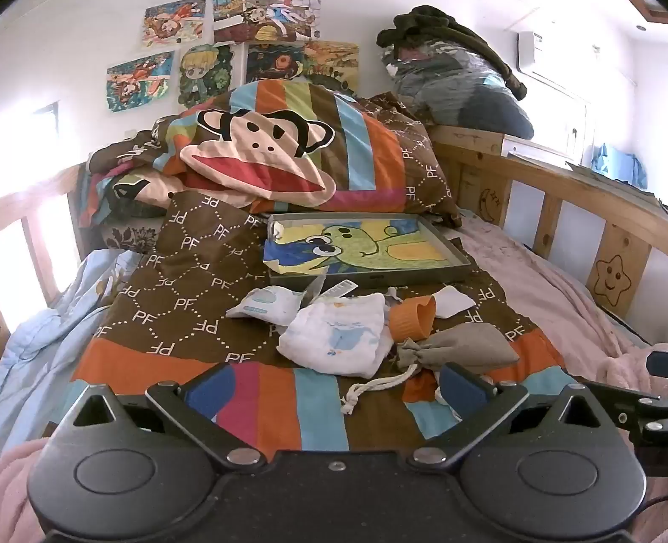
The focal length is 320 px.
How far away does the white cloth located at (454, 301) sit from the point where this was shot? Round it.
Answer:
48 cm
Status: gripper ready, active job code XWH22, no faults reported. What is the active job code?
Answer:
XWH22
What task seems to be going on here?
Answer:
A gripper seems about to pick up or tidy the small items lying on the bed, perhaps into the tray.
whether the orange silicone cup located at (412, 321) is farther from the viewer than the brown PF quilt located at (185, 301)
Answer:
no
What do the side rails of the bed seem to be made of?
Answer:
They seem to be made of wood.
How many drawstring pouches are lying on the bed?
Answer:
One
